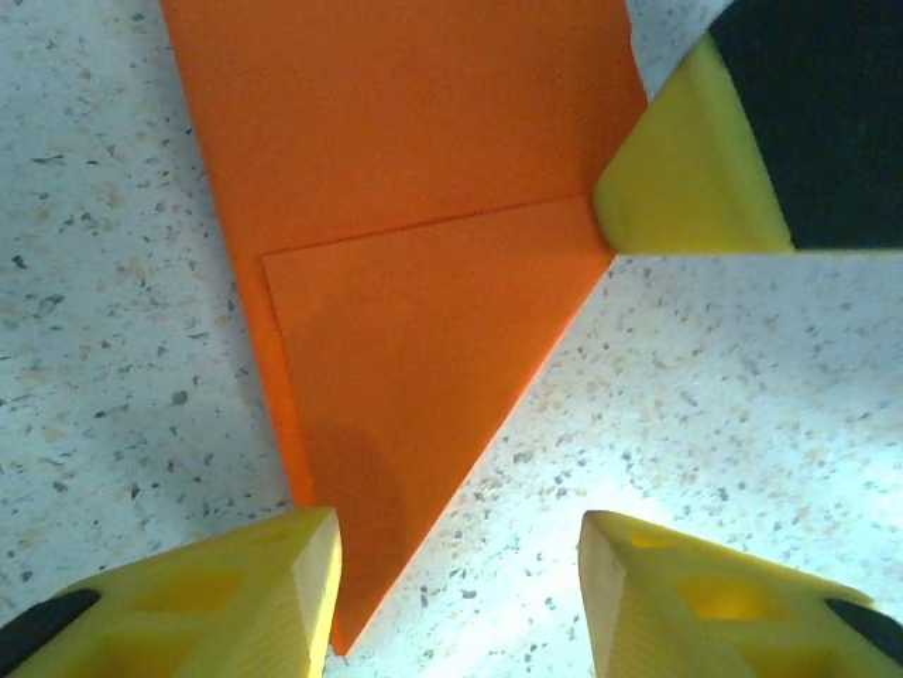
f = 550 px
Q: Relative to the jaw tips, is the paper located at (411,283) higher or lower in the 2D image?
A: higher
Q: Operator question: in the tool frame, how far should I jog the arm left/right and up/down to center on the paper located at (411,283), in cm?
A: 1.1 to the left, 2.7 up
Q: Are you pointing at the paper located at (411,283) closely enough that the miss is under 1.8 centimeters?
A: nope
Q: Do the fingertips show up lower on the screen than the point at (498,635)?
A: nope
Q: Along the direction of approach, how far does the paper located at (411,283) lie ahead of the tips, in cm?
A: 5.0
